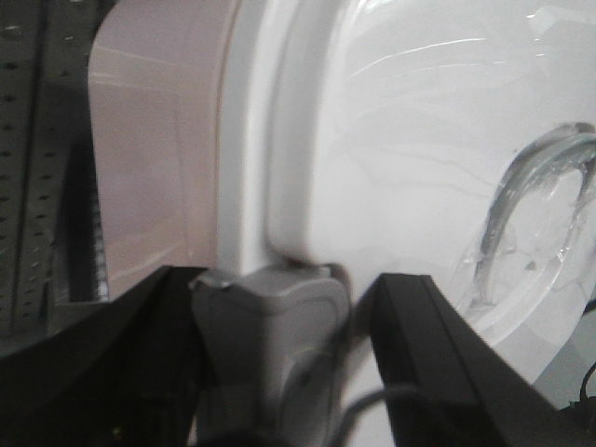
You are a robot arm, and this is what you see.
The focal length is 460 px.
nearest to cam (pixel <383, 273>|the grey latch at <275, 345>):
The grey latch at <275, 345>.
3D dist the grey latch at <275, 345> to pixel <383, 273>:
3.8 centimeters.
lens-to-pixel <65, 29> distance:
36.8 centimeters.
pixel <100, 360> distance to camera:
7.1 centimeters.
straight-line distance pixel <100, 360> to pixel <65, 29>:
36.9 centimeters.
